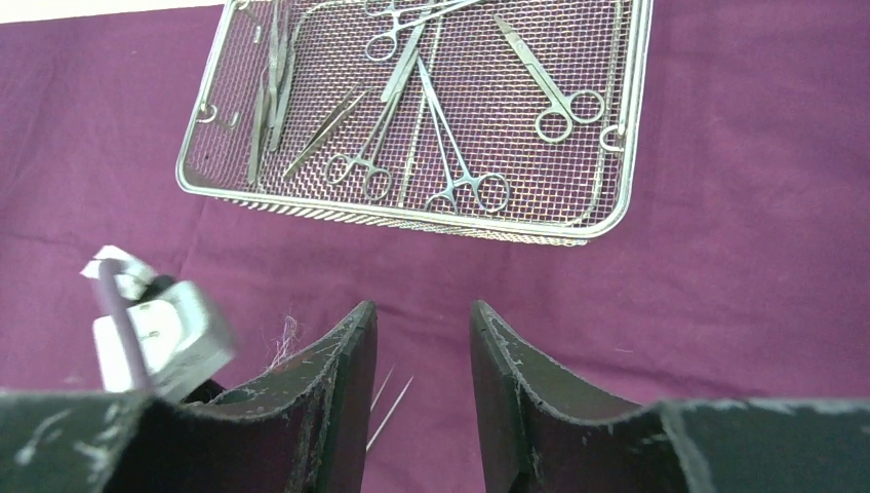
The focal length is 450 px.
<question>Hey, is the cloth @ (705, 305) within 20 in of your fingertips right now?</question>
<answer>Yes</answer>
